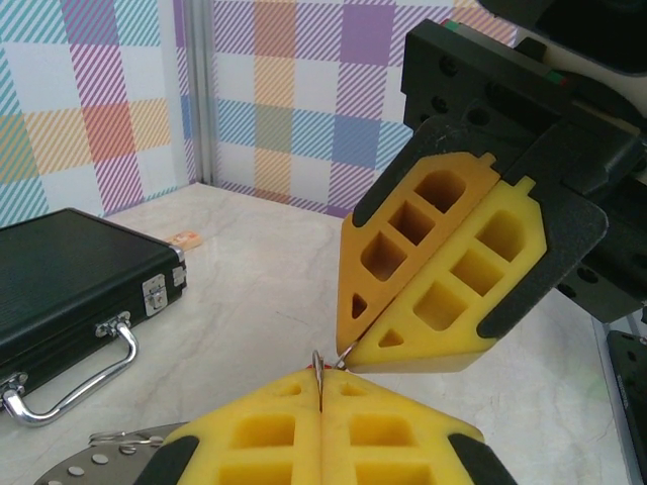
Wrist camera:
EE-frame vertical error the metal handle	Down by 16 cm
gripper approach offset of the metal handle	14 cm
the metal handle horizontal offset from tool tip	Left by 22 cm
